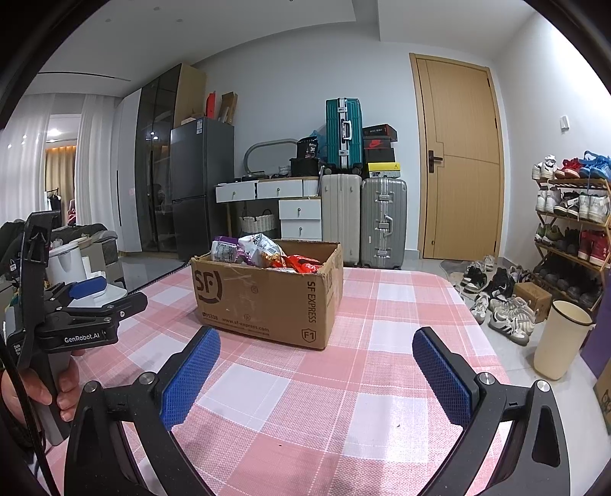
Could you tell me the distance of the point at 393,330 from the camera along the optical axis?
356 millimetres

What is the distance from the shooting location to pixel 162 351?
284 mm

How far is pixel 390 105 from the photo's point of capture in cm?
210.5

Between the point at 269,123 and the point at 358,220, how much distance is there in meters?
1.65

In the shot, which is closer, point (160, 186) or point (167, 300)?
point (167, 300)

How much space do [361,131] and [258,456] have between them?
7.605 ft

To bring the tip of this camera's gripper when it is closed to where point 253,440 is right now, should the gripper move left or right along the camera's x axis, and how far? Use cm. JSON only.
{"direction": "left", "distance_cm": 6.1}

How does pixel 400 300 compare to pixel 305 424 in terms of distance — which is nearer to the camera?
pixel 305 424

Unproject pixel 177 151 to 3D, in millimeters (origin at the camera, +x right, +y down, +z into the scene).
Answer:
(-1658, -1332, 2209)

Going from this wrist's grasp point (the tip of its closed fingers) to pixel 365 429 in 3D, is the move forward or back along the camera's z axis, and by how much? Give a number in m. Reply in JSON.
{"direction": "forward", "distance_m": 0.054}

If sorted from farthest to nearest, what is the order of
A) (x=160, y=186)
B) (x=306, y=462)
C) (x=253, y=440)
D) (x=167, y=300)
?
(x=160, y=186) → (x=167, y=300) → (x=253, y=440) → (x=306, y=462)

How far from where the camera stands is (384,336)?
0.34 metres

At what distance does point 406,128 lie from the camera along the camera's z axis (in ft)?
7.07

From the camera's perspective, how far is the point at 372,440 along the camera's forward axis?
0.17 m

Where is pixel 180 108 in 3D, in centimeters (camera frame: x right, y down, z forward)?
(-180.3, -204.1, 219.6)

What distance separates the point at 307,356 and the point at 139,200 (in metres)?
3.73

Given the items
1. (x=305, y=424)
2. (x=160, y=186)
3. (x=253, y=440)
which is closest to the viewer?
(x=253, y=440)

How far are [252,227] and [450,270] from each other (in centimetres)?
206.7

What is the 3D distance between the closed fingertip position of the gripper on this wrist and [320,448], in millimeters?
138

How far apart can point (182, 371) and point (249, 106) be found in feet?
10.49

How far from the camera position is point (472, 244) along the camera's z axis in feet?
7.76

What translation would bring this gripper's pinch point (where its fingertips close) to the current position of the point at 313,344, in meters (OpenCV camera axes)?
(-0.006, 0.076, 0.183)

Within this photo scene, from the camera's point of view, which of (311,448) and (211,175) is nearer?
(311,448)

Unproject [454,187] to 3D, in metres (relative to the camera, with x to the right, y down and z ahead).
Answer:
(1.549, -0.853, 2.231)

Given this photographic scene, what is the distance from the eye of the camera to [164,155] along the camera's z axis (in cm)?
241.4

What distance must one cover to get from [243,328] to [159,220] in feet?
10.60

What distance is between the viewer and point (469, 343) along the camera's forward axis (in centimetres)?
29.5
